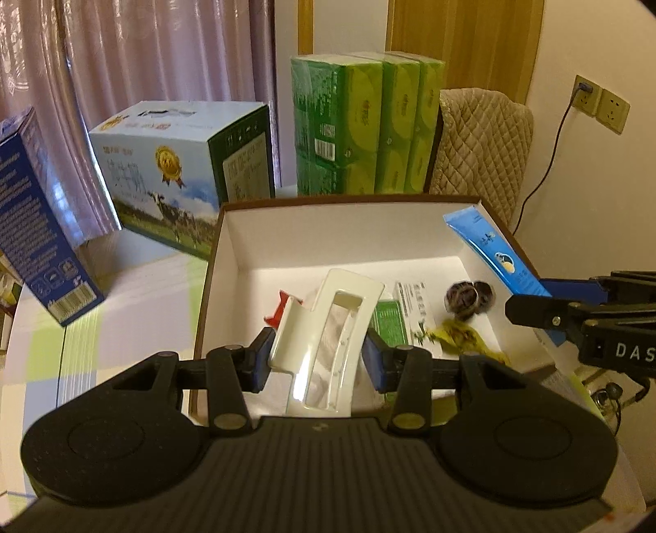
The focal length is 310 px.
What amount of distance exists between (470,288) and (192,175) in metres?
0.367

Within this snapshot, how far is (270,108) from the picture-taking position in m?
1.185

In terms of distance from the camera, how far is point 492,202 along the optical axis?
75.5cm

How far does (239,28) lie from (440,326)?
3.944 feet

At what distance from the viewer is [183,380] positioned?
9.0 centimetres

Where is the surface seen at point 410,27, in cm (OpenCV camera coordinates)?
(16.6, -42.6, 42.2)

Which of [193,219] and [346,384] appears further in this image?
[193,219]

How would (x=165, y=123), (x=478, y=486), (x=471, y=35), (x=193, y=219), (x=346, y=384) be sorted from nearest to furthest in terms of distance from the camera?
1. (x=478, y=486)
2. (x=346, y=384)
3. (x=165, y=123)
4. (x=193, y=219)
5. (x=471, y=35)

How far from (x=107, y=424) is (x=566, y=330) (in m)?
0.190

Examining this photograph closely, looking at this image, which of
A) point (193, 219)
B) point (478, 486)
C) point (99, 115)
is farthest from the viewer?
point (99, 115)

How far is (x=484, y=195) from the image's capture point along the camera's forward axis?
28.53 inches

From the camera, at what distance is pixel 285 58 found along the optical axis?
99.1 centimetres

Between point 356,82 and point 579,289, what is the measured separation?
30.8 centimetres

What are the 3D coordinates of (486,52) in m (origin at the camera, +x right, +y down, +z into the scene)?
(0.380, -0.474, 0.502)

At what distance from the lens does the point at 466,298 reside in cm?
35.5

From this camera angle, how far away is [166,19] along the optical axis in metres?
0.794

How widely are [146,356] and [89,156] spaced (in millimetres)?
1162

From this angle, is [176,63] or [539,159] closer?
[539,159]

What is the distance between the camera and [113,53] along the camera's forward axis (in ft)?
2.536

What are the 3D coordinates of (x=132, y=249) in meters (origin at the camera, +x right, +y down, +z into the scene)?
(-0.322, -0.018, 0.454)

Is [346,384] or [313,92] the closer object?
[346,384]

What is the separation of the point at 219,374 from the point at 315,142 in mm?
347

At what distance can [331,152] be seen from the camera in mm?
366
